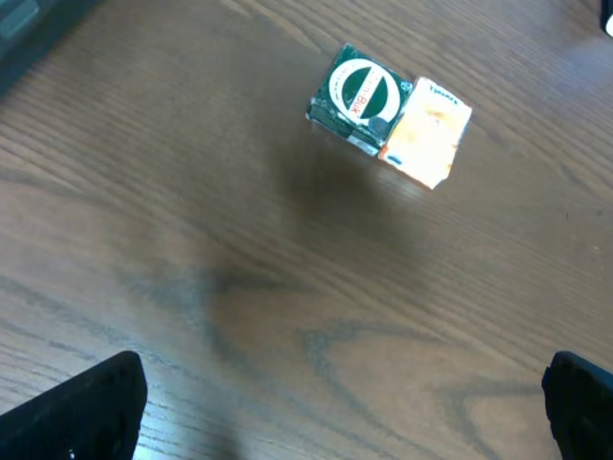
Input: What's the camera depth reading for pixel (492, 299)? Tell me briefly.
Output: 0.316 metres from the camera.
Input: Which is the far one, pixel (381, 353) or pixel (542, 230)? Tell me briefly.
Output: Pixel (542, 230), I'd say.
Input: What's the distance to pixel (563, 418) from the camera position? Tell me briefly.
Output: I'd say 0.081 metres.
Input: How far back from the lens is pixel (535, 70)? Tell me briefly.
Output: About 0.387 metres.
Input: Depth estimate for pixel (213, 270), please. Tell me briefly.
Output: I'd estimate 0.277 metres.
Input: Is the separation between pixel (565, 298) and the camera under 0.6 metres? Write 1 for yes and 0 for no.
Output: 1
